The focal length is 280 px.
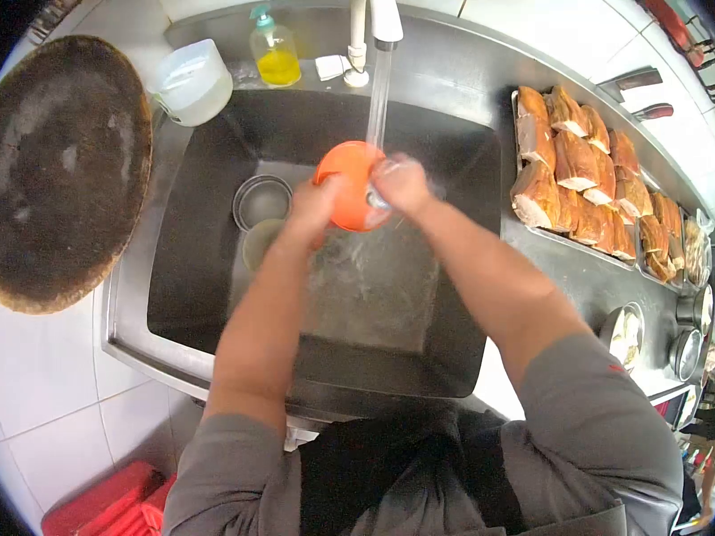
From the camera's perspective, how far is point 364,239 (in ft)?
2.388

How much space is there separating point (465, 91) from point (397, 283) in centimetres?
50.3

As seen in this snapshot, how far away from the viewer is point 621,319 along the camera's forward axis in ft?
1.120

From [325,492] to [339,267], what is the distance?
54.1cm

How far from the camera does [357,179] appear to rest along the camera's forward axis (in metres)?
0.409

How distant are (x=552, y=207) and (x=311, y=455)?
0.507 m

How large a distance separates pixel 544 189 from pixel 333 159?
305mm

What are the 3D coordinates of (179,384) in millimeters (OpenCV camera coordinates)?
(-323, 207, 386)

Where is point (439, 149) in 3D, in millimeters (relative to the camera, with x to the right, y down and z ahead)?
(185, -273, 566)

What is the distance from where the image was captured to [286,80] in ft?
1.432

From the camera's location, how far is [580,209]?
0.366 m

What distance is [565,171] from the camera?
35.3 centimetres

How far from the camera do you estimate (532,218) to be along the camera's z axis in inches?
13.63

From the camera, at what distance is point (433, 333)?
71.3cm

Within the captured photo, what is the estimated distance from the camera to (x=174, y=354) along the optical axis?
384mm

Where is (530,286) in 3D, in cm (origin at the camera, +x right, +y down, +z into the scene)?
(18.0, 1.8, 24.5)
